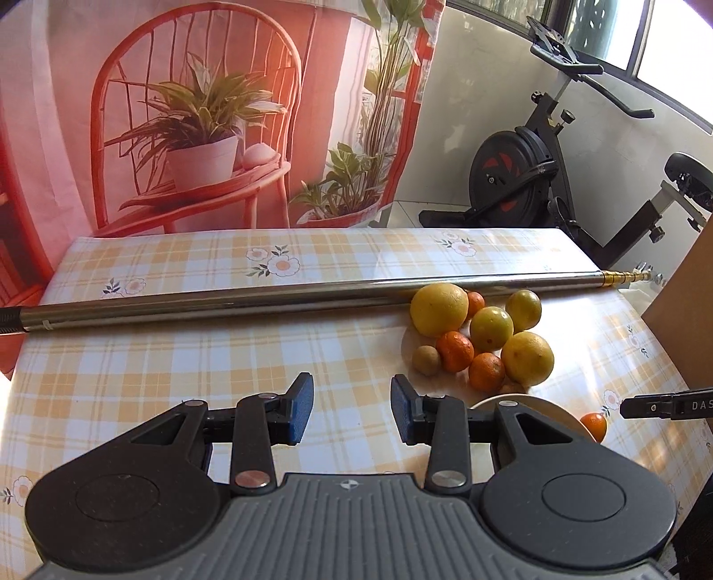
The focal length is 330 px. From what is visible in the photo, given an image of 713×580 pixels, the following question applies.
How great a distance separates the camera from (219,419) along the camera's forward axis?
0.297ft

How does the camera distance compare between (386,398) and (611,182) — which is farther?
(611,182)

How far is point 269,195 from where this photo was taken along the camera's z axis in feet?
2.22

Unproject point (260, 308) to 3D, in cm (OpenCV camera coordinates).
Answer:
(-8.7, 0.5, 31.4)

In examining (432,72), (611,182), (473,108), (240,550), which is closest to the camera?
(240,550)

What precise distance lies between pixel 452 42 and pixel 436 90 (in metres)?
0.24

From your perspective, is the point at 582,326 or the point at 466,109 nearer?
the point at 582,326

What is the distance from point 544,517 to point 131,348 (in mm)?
335

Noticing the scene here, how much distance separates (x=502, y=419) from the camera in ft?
0.27

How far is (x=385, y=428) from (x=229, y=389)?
136 millimetres

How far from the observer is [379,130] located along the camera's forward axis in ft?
2.69

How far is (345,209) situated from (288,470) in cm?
80.0

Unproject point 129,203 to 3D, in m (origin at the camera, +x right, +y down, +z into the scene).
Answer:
(-0.361, -0.164, 0.442)

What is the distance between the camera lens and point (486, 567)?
0.119 feet

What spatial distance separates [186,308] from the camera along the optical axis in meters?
0.29

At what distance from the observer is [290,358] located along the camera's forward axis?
0.30 m

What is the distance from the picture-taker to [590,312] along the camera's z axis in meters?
0.42

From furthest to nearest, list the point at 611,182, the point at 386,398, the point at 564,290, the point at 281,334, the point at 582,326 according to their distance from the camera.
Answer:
the point at 611,182 > the point at 564,290 > the point at 582,326 > the point at 281,334 > the point at 386,398

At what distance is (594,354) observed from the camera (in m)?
0.36

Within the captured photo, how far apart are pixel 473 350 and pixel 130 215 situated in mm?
544

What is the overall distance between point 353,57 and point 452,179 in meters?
1.03

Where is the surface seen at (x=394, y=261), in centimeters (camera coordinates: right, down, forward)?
(5.6, -5.3, 42.5)

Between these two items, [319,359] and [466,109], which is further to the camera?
[466,109]
